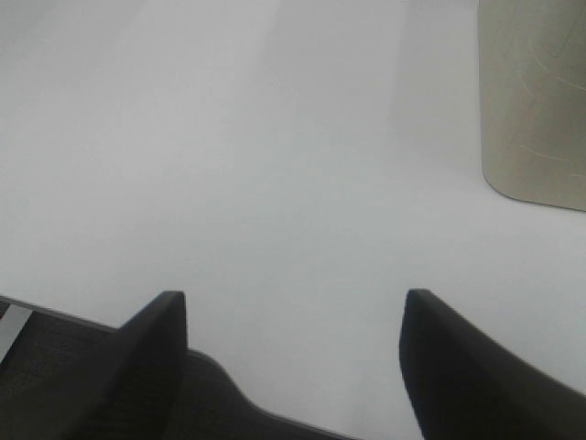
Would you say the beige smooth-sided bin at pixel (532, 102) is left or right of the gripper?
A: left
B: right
B: right
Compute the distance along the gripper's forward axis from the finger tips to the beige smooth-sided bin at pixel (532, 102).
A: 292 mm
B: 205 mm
B: 205 mm
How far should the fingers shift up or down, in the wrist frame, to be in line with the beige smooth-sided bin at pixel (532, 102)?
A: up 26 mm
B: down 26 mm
A: up 26 mm
